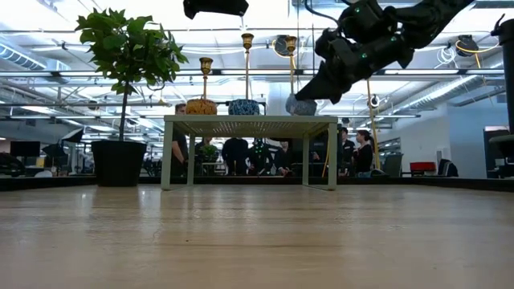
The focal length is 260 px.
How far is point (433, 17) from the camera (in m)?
0.426
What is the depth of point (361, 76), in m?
0.480
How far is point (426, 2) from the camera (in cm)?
43.9
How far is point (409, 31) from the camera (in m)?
0.450
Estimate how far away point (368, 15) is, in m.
0.479
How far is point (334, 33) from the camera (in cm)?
46.4
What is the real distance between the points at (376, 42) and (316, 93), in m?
0.134
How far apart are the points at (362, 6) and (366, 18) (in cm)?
2.8
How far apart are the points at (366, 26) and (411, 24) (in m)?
0.072
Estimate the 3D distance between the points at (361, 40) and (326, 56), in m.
0.074
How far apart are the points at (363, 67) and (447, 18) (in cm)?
14.8
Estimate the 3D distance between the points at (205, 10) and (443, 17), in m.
0.386
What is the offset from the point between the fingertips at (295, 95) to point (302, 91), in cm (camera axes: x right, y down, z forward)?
1.2, -0.7, -0.9
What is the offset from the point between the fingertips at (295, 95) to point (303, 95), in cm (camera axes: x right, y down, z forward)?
1.5, 0.1, -1.1
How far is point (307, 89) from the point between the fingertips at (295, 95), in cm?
2.7
